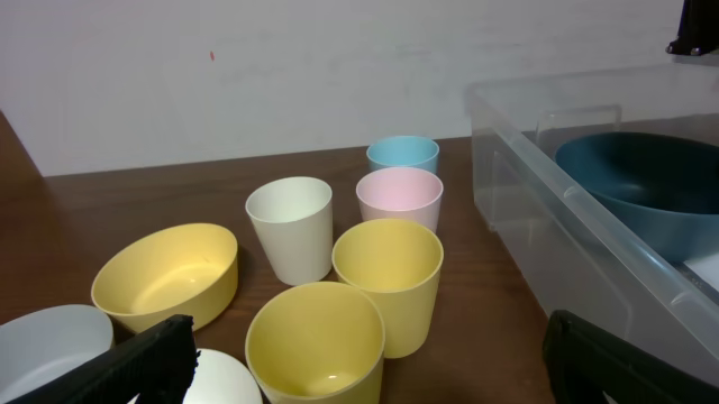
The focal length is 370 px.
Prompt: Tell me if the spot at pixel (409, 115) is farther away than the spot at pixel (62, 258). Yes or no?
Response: Yes

